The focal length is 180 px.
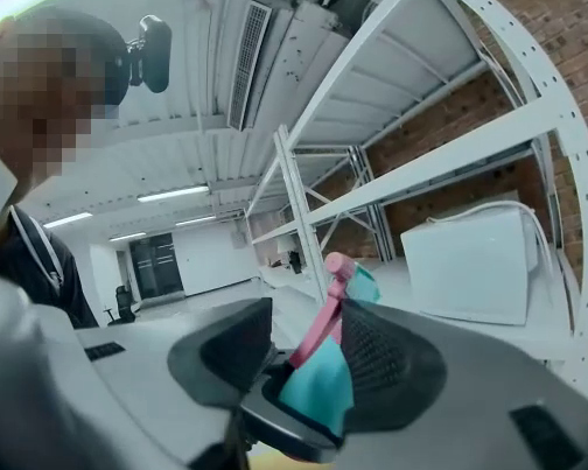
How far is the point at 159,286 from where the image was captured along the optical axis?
567.0 centimetres

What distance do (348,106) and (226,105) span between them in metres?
1.643

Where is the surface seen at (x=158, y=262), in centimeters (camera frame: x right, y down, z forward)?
(-507.2, 115.0, 573.5)

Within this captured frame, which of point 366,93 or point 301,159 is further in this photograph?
point 301,159

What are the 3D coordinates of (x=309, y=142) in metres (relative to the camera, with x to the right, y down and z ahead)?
(0.092, -0.548, 0.957)

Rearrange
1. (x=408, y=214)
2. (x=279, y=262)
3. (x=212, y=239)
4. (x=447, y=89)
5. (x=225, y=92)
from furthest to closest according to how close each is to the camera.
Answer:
(x=212, y=239) → (x=279, y=262) → (x=225, y=92) → (x=408, y=214) → (x=447, y=89)

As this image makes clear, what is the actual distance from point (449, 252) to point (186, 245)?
741.2 centimetres

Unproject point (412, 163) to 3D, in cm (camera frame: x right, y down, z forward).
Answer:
(27.3, -15.9, 33.5)

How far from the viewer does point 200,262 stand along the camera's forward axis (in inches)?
251.69

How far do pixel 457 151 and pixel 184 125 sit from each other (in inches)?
89.04

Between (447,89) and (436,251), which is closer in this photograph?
(436,251)

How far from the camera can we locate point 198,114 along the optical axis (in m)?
1.341

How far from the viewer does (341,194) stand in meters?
1.598

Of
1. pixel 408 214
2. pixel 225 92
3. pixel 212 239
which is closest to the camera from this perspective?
pixel 408 214

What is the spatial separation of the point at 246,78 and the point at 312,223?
1263 mm

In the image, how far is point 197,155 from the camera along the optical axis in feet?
8.010

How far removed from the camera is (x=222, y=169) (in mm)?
3218

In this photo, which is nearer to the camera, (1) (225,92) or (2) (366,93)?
(2) (366,93)

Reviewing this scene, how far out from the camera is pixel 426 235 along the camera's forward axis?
376mm

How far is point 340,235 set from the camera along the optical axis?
5.888 feet

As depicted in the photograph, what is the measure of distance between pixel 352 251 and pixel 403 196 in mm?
819

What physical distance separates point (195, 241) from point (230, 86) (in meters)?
6.191

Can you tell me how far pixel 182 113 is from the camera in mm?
1504
